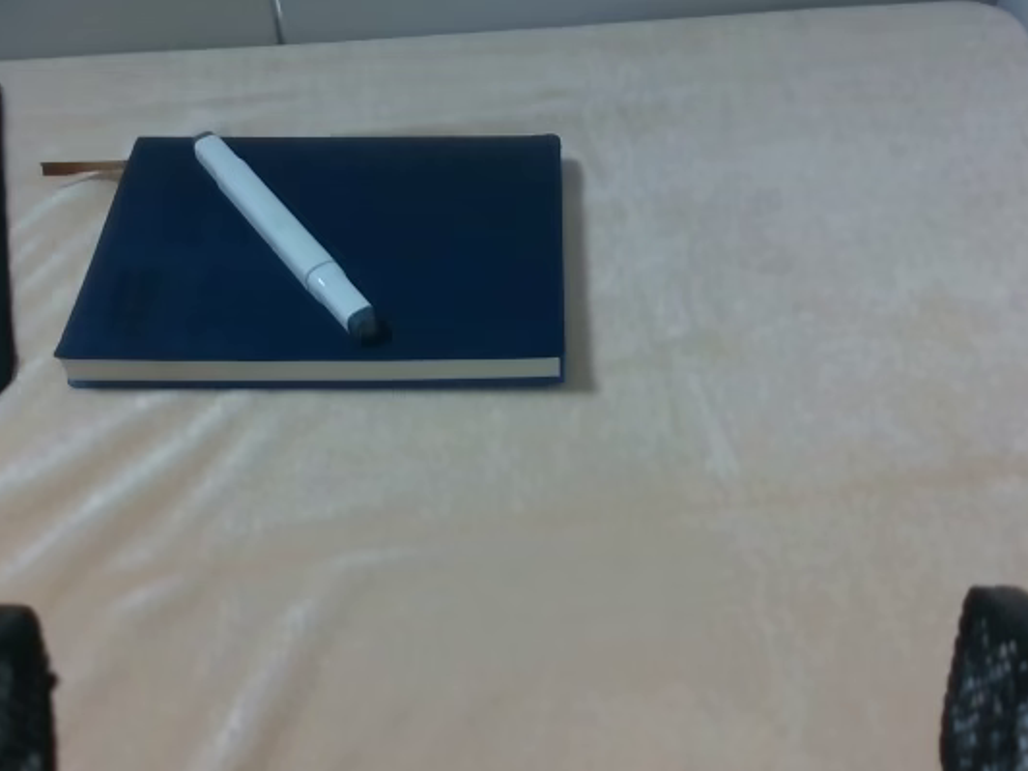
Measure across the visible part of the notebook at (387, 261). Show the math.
True span ~ 20.8 cm
Endpoints: (91, 263), (560, 260)
Span in the image = sqrt((560 - 91)**2 + (263 - 260)**2) = 469 px
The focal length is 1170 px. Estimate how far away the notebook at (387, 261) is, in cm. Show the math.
Depth = focal length * true span / span in the image = 1170 * 20.8 / 469 = 51.9 cm
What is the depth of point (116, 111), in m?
0.64
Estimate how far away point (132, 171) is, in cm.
57.1
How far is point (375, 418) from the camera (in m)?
0.48
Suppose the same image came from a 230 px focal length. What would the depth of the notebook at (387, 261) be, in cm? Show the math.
Depth = focal length * true span / span in the image = 230 * 20.8 / 469 = 10.2 cm
